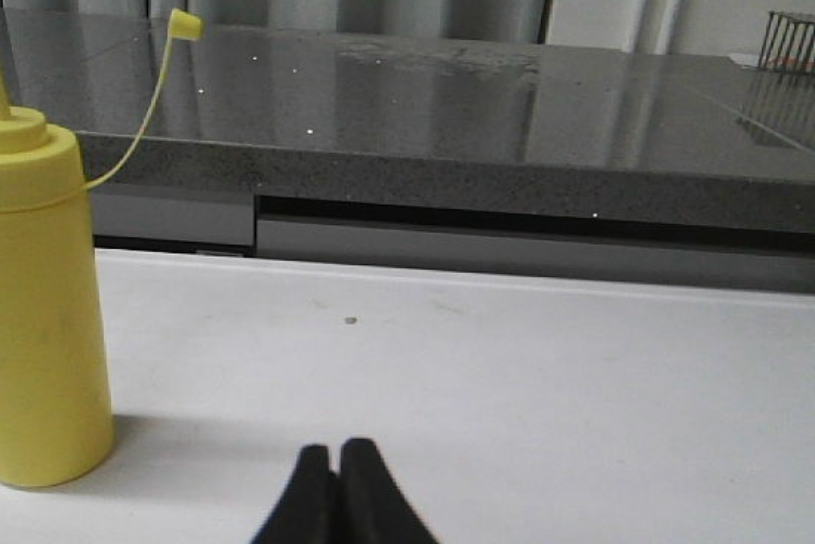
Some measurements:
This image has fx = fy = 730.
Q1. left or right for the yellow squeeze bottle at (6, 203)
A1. Left.

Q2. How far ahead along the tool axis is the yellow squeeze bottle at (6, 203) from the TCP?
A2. 0.182 metres.

